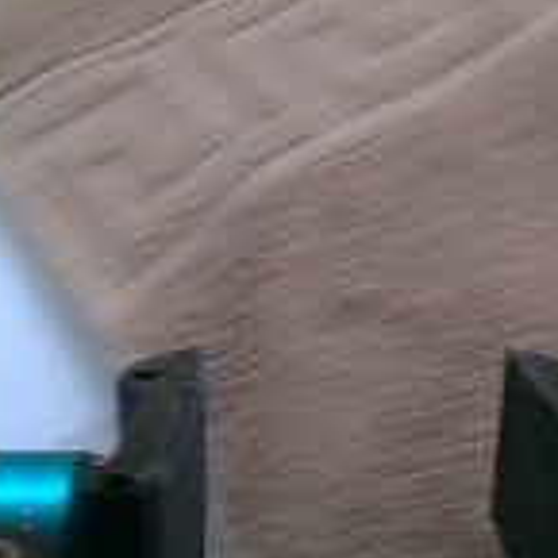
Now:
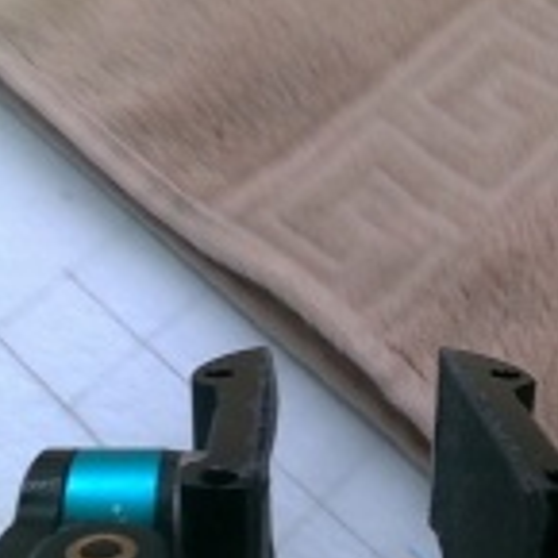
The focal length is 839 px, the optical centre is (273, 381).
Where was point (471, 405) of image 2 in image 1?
on the gripper
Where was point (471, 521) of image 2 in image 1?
on the gripper
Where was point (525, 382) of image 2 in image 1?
on the gripper
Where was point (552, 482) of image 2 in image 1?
on the gripper
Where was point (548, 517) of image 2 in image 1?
on the gripper
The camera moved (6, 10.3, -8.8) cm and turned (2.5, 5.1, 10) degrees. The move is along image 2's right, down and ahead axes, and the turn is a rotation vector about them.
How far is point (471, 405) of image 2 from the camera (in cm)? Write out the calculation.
In image 1: it moves with the camera, so can't triangulate
Depth by eye: about 9.2 cm
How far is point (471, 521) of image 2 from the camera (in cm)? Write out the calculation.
In image 1: it moves with the camera, so can't triangulate
Depth by eye: about 9.1 cm
